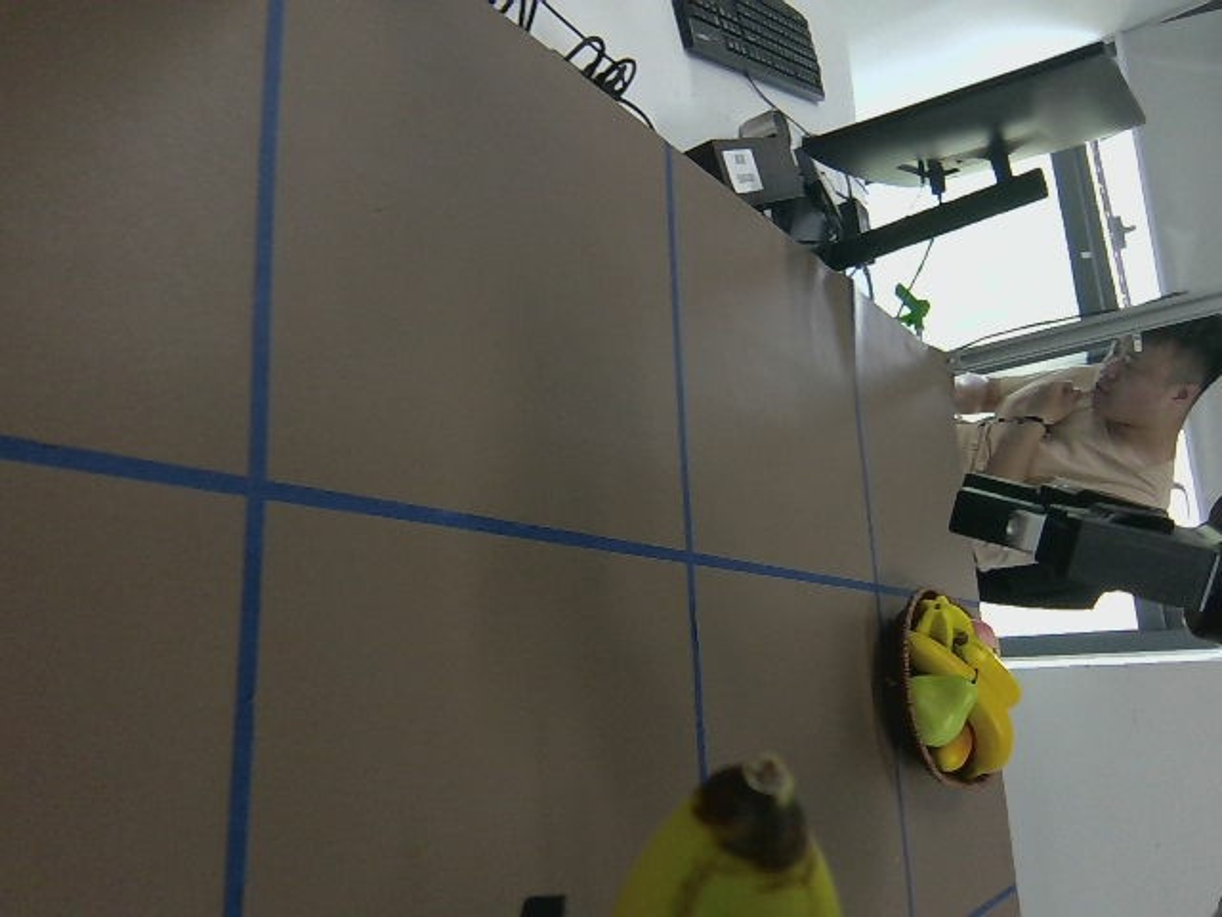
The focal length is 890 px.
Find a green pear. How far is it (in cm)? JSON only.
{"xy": [944, 698], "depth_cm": 93.0}
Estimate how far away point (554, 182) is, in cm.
64.4
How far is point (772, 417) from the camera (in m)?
0.836
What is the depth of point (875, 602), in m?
0.942
